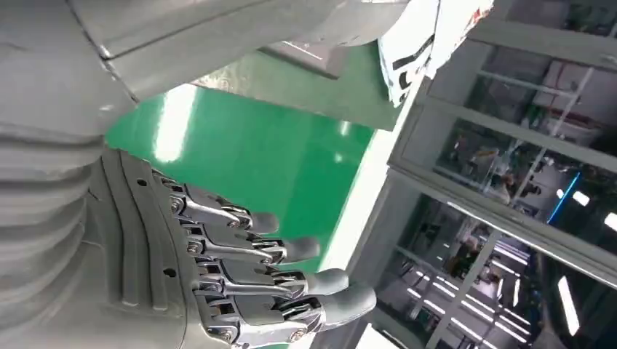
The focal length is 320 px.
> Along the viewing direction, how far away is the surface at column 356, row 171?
0.867 meters
